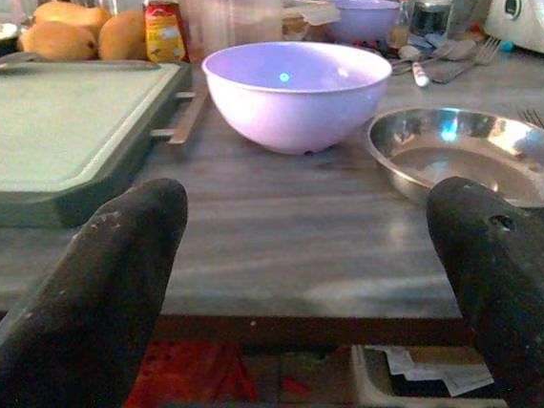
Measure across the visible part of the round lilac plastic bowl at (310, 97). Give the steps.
True size ≈ 11.9 cm
Opposite edges: (212, 97), (380, 97)
Size in pixels = 380 - 212 = 168 px
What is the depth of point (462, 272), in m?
0.082
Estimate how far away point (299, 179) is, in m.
0.270
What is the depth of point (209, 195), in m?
0.252
